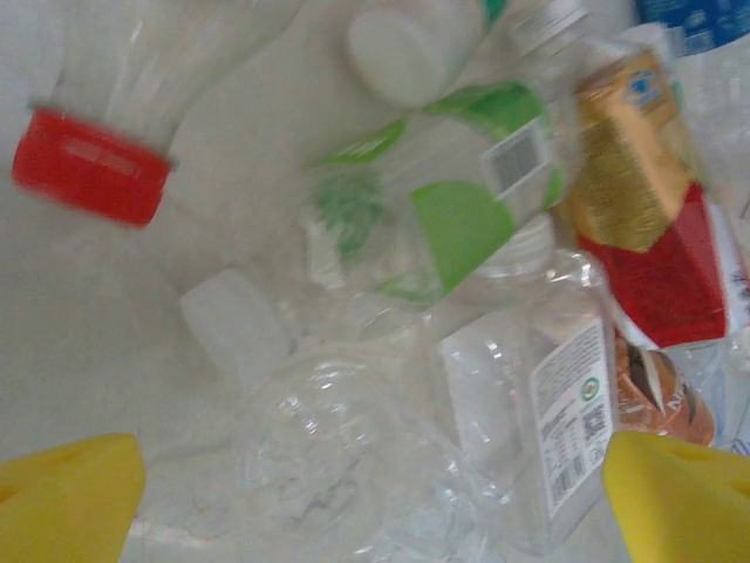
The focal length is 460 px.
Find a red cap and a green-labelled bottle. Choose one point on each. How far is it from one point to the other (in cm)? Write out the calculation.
Red cap: at (90, 167), depth ~ 9.6 cm
Green-labelled bottle: at (457, 199), depth ~ 14.3 cm
Difference across the image ~ 8.6 cm
Depth difference = 14.3 - 9.6 = 4.7 cm
Straight-line distance = sqrt(difference across the image**2 + depth difference**2) = sqrt(8.6**2 + 4.7**2) = 9.8 cm
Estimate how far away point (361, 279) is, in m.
0.137
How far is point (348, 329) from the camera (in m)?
0.143
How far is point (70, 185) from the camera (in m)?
0.096
